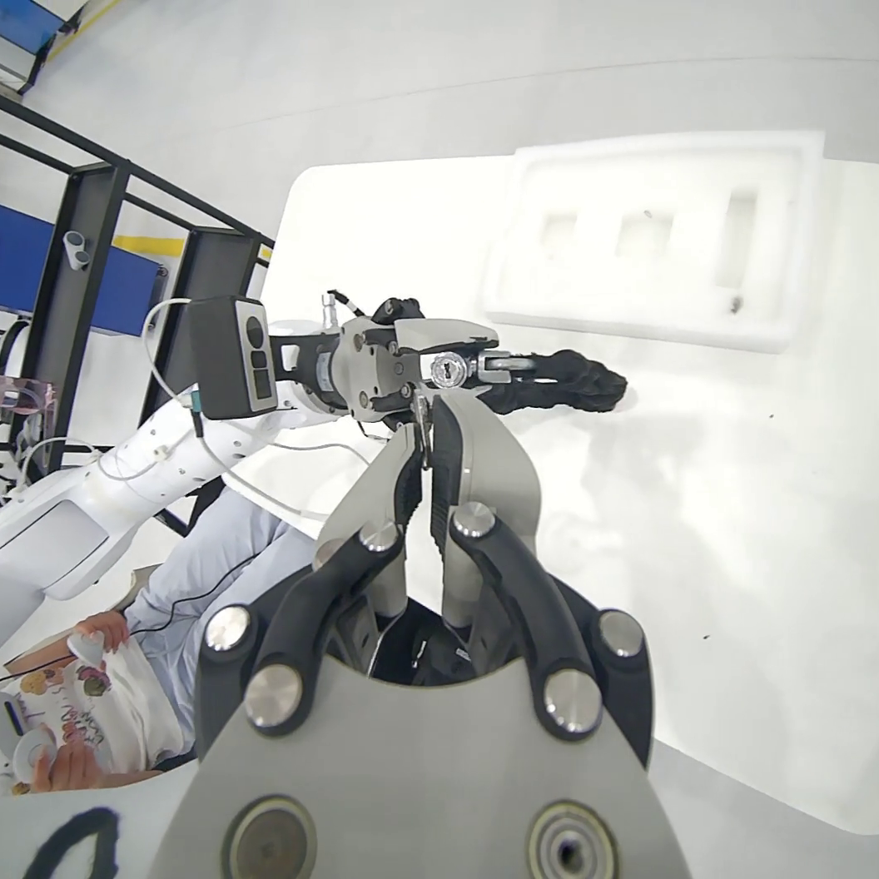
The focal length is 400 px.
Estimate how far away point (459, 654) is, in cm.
83.9
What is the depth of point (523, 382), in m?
0.23
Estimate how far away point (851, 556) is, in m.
0.33
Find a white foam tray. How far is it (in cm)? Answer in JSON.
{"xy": [656, 236], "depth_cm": 39.8}
